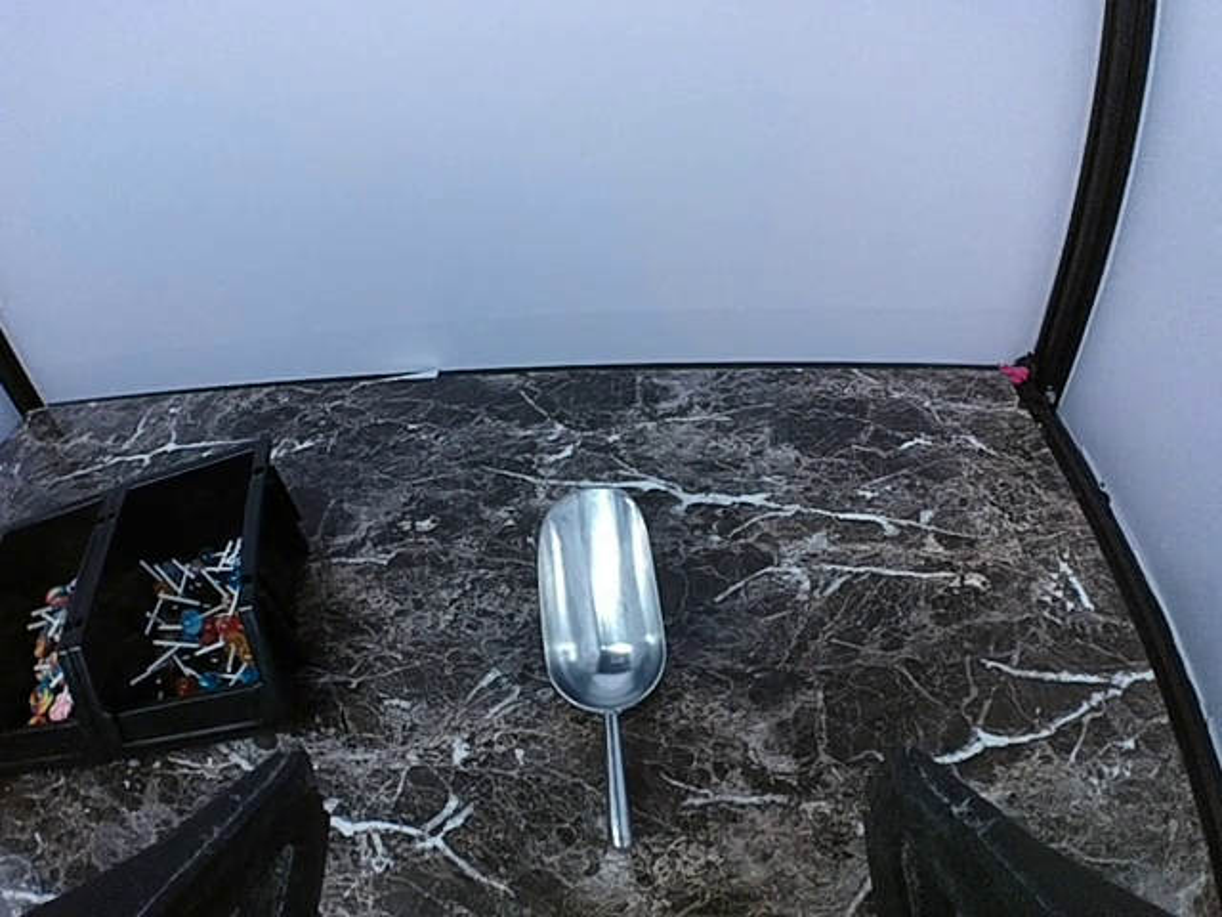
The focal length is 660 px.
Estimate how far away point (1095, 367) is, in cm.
44.5
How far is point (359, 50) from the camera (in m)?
0.40
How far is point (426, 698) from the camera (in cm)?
32.4
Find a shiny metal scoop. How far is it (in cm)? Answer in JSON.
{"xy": [604, 639], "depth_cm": 29.4}
